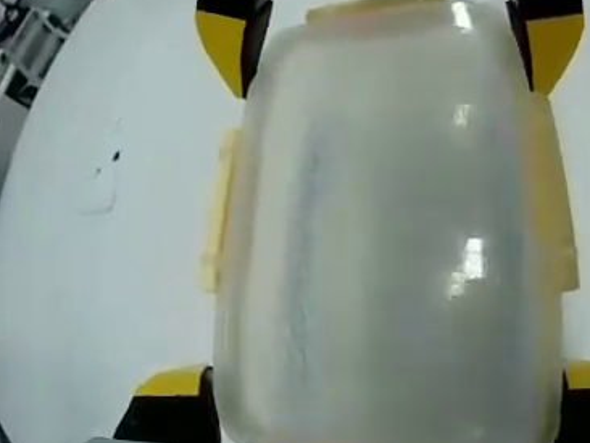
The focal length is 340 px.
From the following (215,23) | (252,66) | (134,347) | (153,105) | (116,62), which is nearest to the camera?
(215,23)

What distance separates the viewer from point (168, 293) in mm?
223

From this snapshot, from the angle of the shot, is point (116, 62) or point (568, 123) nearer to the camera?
point (568, 123)

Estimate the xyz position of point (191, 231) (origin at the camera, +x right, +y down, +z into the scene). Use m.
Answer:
(-0.071, 0.007, 0.226)

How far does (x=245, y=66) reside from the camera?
124mm

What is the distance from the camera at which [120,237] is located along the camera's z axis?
0.27 metres

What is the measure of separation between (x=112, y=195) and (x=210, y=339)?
0.18 m

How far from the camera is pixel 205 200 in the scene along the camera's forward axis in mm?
227

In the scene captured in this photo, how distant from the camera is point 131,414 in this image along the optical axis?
0.241 feet

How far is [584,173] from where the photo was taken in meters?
0.12

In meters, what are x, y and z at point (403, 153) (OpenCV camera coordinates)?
(0.045, -0.029, 0.138)

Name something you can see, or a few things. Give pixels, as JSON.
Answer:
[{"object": "food container", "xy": [390, 248]}, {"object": "long-side latch", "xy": [216, 216]}]

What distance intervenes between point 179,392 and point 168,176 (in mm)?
195

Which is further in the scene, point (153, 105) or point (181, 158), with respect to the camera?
point (153, 105)

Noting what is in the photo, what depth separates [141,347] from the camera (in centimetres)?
22.6

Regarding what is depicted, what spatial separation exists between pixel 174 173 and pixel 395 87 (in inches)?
6.94

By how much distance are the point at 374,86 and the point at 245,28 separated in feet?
0.23

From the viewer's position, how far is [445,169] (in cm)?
12.8
